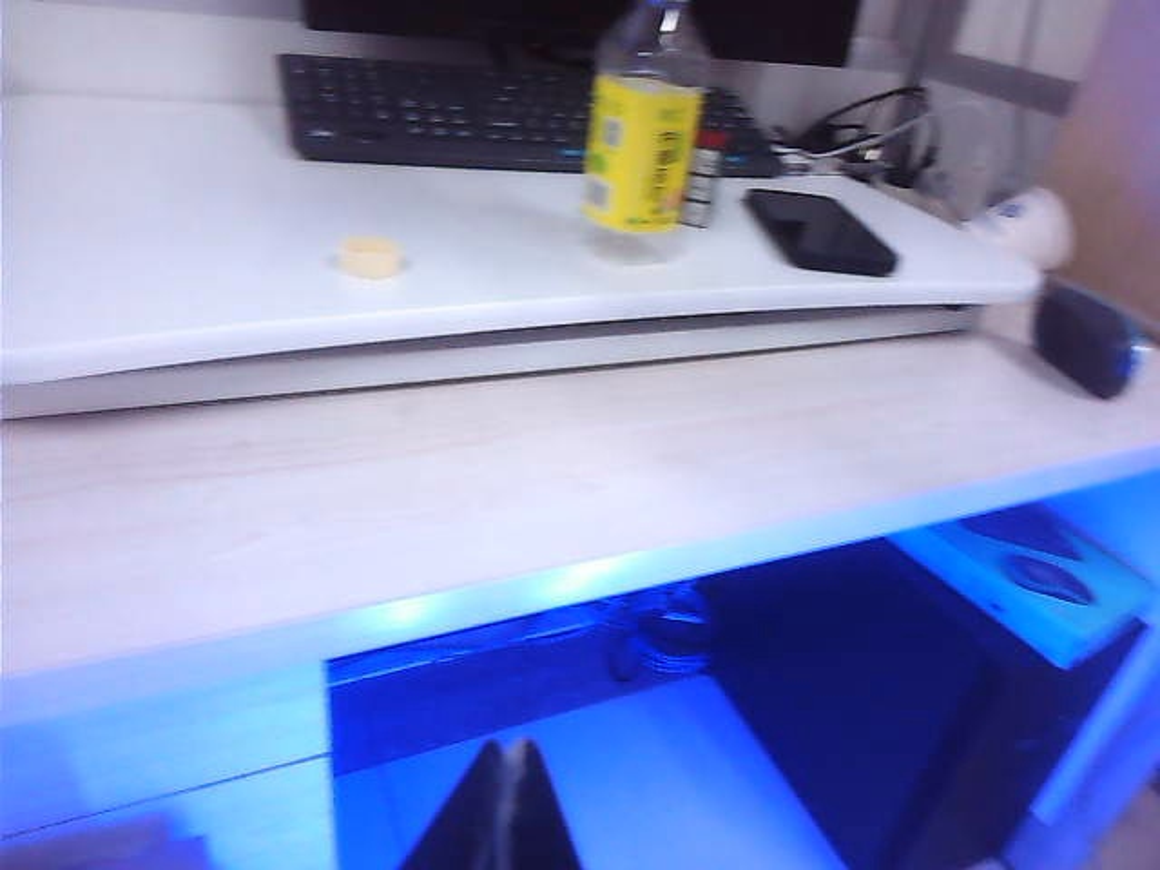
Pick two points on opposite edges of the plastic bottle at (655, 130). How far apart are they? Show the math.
Real size ≈ 6.7 cm
Edge pixels: (589, 124), (695, 135)
Size in pixels = √((695 - 589)² + (135 - 124)²) = 107 px
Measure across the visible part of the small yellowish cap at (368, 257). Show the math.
Real size ≈ 3.4 cm
Edge pixels: (339, 257), (401, 257)
Size in pixels = 401 - 339 = 62 px
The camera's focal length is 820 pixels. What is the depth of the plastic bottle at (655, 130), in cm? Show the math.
Distance = focal length · real size / size in pixels = 820 · 6.7 / 107 = 51.3 cm
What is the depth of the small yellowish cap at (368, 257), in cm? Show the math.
Distance = focal length · real size / size in pixels = 820 · 3.4 / 62 = 45.0 cm
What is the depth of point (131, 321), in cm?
39.1
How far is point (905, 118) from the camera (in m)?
1.004
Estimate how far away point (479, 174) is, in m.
0.673
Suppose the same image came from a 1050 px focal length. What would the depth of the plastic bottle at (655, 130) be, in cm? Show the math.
Distance = focal length · real size / size in pixels = 1050 · 6.7 / 107 = 65.7 cm
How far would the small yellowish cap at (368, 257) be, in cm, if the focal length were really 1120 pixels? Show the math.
Distance = focal length · real size / size in pixels = 1120 · 3.4 / 62 = 61.4 cm
